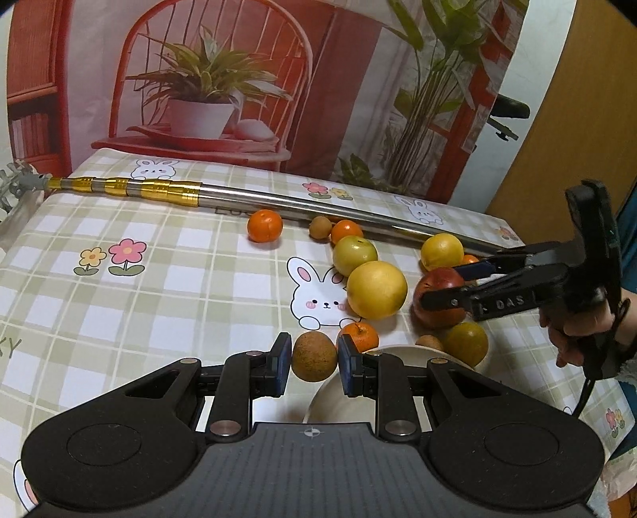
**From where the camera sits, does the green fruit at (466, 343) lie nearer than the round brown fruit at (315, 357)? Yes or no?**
no

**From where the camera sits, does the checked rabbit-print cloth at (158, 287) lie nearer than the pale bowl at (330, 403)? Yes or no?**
no

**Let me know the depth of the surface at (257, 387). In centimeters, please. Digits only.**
10.0

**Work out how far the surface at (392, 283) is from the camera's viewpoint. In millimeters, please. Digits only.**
260

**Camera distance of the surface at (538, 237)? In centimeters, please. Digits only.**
58.6

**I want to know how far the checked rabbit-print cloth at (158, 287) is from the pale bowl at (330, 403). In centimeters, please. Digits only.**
17.8

